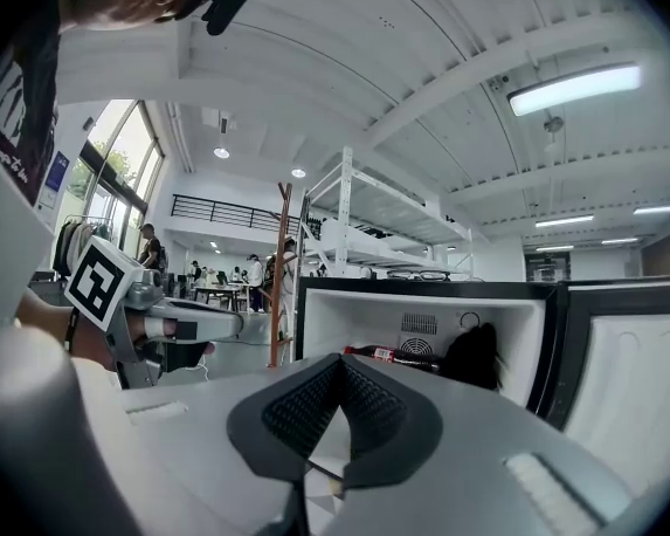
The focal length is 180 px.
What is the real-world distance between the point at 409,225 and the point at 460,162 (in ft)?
4.514

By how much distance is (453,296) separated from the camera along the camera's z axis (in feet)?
0.669

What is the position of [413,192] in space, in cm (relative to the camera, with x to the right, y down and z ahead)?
(116.8, -114.0, 238.5)

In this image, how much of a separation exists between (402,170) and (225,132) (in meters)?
4.519

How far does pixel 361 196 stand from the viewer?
45.81 inches

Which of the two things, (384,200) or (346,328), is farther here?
(384,200)

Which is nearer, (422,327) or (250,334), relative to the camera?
(422,327)

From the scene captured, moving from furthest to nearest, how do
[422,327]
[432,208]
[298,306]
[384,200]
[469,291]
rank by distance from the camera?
[432,208] > [384,200] > [422,327] > [298,306] > [469,291]

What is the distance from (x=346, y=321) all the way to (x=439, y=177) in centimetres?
289.5

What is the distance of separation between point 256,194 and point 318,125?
5286 millimetres

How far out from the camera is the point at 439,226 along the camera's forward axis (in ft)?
5.129

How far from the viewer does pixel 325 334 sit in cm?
37.0

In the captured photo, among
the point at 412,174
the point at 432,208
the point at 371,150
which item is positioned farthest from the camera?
the point at 432,208

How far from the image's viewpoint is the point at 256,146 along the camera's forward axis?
4093 millimetres

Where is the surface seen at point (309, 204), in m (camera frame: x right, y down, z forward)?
(-0.213, -0.519, 1.388)

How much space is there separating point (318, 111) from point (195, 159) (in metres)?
5.820

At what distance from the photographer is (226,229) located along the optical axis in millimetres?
5556

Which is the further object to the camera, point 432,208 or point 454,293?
point 432,208

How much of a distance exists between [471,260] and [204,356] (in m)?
3.379

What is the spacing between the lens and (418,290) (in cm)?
23.1

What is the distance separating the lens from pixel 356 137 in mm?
1667

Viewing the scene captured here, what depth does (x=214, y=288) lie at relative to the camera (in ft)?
8.108

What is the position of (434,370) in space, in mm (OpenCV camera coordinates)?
(210, 220, 313)
